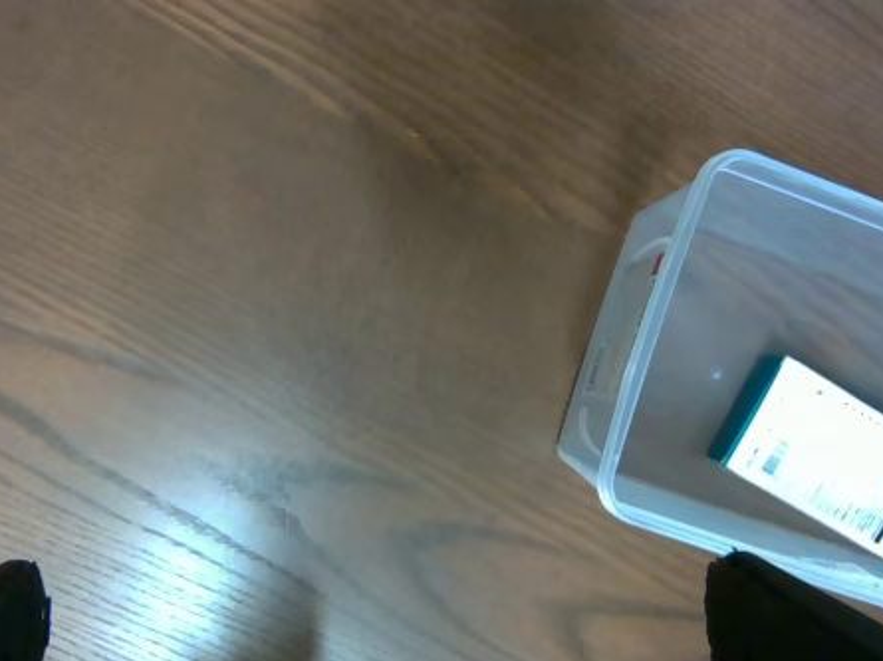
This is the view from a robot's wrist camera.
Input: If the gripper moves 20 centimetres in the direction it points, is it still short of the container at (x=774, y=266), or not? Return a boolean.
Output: True
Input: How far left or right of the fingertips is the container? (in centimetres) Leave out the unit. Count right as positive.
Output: 24.0
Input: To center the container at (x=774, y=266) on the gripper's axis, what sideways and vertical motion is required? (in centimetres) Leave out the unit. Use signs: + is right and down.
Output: 24.0, 5.4
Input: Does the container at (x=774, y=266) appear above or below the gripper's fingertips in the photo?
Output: Above
